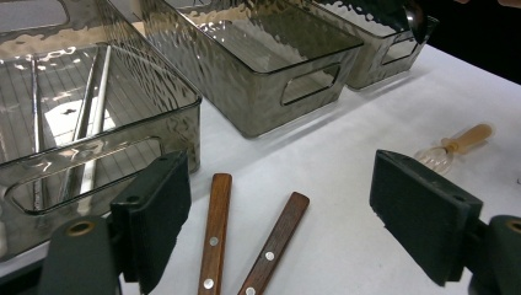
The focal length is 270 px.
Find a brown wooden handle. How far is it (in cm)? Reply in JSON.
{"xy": [210, 275], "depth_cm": 16.9}
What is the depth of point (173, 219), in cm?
8.3
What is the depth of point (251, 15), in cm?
41.8
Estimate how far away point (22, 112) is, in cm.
25.2
